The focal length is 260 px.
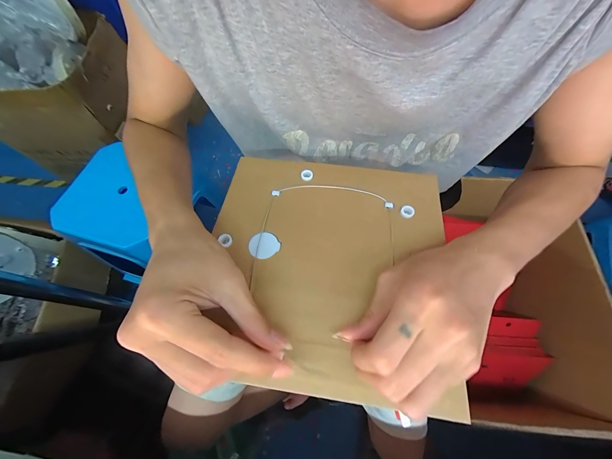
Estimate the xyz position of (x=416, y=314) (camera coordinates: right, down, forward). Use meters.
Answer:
(0.062, 0.048, 0.145)

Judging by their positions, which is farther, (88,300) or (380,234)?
(88,300)

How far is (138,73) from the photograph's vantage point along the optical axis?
26.9 centimetres

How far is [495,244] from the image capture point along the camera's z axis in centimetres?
20.1

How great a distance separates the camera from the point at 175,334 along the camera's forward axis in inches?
5.51

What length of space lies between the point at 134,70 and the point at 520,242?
0.397 m

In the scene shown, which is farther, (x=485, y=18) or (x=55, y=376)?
(x=55, y=376)

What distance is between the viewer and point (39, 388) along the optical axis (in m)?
0.729

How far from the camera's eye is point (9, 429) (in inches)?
26.09

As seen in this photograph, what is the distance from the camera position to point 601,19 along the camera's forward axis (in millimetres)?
154

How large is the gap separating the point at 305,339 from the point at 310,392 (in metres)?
0.035

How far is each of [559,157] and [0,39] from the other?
4.392ft

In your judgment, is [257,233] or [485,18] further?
[257,233]

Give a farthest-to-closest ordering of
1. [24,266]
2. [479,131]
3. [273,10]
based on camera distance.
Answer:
[24,266] → [479,131] → [273,10]

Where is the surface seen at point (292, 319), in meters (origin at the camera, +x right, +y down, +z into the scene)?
(-0.011, 0.072, 0.207)

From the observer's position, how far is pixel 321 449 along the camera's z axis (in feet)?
2.684

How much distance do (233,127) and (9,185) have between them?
1.830 m

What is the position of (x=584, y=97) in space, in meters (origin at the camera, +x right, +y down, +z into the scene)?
(0.239, -0.113, 0.222)

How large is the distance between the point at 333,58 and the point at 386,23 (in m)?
0.038

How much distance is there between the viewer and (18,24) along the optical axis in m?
0.729

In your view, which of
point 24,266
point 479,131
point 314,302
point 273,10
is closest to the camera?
point 273,10

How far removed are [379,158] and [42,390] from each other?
1082mm

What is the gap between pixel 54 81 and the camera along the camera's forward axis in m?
0.797
